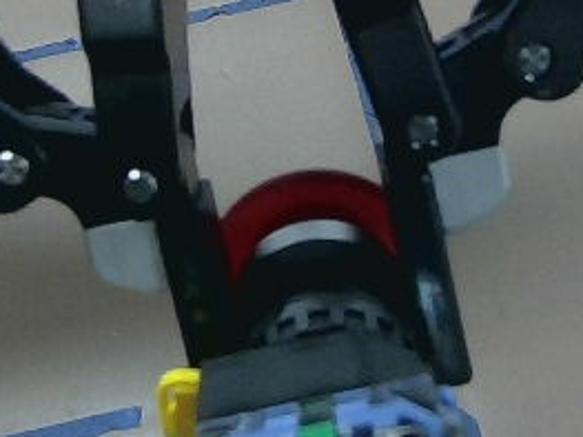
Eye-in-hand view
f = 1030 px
farther one between the spot at (198, 72) and the spot at (539, 427): The spot at (198, 72).
farther one between the spot at (517, 400) and the spot at (249, 32): The spot at (249, 32).
farther one between the spot at (275, 74) and the spot at (497, 196): The spot at (275, 74).
the spot at (495, 258) camera depth: 18.9 inches.
distance from the spot at (275, 74) to the spot at (249, 32): 1.5 inches.
